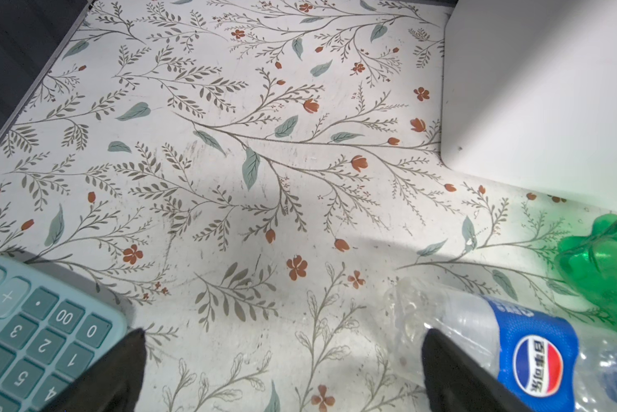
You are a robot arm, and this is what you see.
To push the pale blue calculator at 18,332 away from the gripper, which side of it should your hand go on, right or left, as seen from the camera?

Right

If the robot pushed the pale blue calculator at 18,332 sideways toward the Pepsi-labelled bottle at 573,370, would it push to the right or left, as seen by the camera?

Right

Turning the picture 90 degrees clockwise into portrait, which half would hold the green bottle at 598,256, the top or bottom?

Bottom

